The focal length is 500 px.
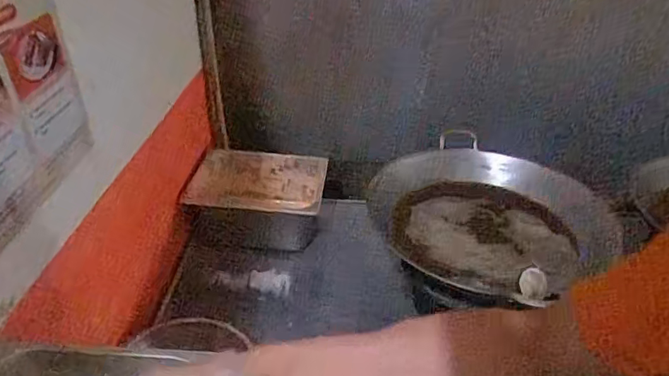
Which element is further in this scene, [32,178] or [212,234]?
[212,234]

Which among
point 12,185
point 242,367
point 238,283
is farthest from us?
point 238,283

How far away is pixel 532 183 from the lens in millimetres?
1108

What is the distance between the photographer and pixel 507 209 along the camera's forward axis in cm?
106.3

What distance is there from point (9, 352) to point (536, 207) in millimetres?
963

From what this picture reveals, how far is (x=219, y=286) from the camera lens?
3.603 feet

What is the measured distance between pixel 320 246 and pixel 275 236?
0.358 feet

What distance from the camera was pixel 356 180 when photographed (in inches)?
49.84

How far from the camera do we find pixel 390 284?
1.147 meters

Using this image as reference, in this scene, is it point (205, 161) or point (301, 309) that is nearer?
point (301, 309)

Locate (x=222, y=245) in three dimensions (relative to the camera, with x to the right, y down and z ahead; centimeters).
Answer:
(-25.4, 12.9, 113.0)

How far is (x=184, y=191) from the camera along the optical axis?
128.1 cm

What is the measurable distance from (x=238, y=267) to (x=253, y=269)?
0.035 meters

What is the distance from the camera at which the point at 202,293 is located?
1.087 metres

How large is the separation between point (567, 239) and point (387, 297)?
40.5 cm

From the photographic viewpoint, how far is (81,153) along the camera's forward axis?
2.419 ft

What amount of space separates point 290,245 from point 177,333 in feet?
1.166

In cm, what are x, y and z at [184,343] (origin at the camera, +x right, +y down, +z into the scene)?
(-27.5, 28.6, 91.7)

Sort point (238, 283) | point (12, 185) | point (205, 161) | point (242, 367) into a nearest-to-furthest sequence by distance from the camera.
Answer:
point (242, 367) < point (12, 185) < point (238, 283) < point (205, 161)

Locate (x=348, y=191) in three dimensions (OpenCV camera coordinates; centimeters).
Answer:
(3.7, 0.9, 130.6)

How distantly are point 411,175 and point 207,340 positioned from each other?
576 mm

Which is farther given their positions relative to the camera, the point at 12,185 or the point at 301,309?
the point at 301,309

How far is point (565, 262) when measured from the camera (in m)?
0.968
